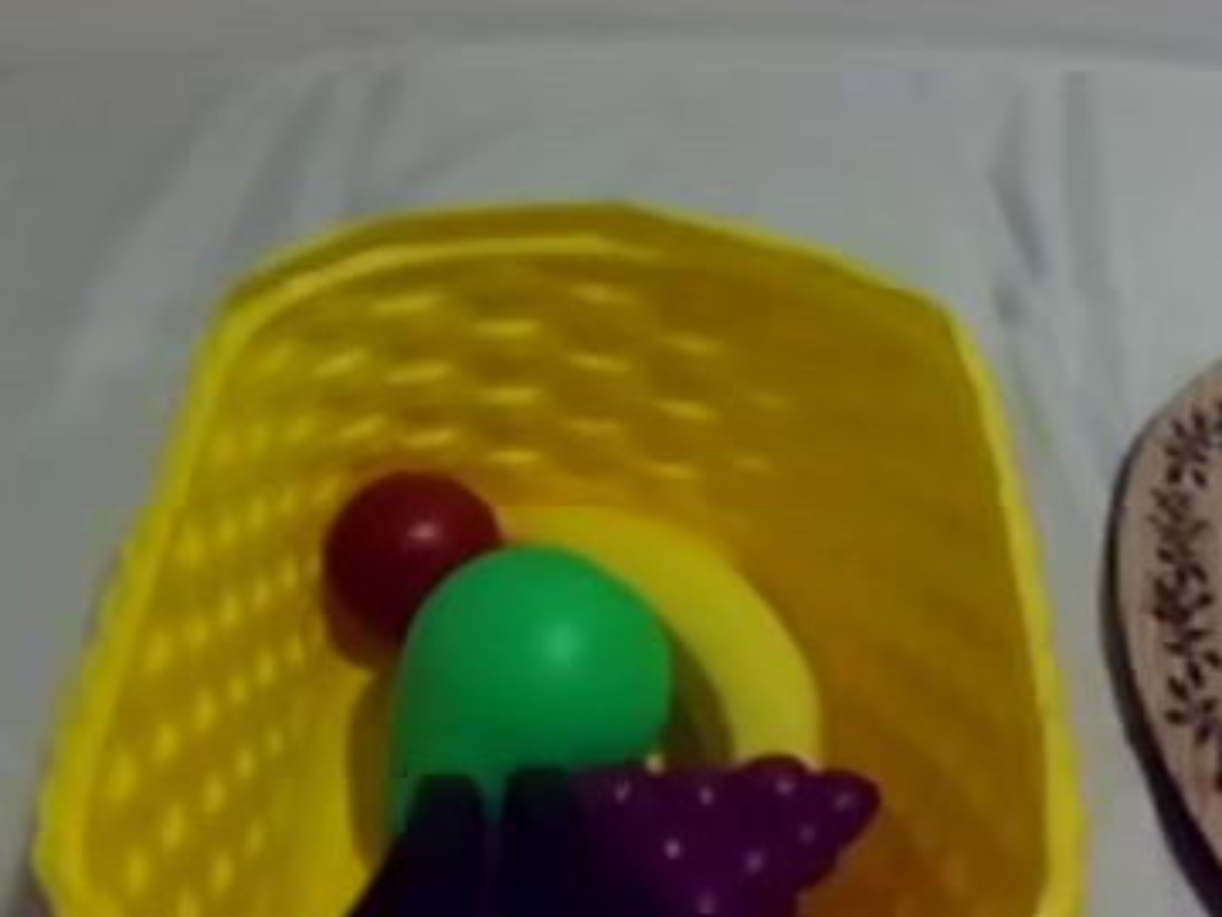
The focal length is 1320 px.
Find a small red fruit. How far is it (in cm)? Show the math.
Position in the image: (409, 545)
Edges: (341, 603), (463, 486)
Size in pixels = √((463 − 341)² + (603 − 486)²) = 169 px
True size ≈ 4.7 cm
Depth = focal length × true size ÷ size in pixels = 1320 × 4.7 ÷ 169 = 36.7 cm
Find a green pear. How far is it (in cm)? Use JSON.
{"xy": [527, 670], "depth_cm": 30.3}
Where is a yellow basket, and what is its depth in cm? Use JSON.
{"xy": [887, 534], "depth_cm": 32.3}
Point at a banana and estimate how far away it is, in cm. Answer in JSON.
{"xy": [748, 636], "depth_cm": 34.8}
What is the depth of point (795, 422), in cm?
35.2
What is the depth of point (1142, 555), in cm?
37.1
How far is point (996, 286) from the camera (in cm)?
47.4
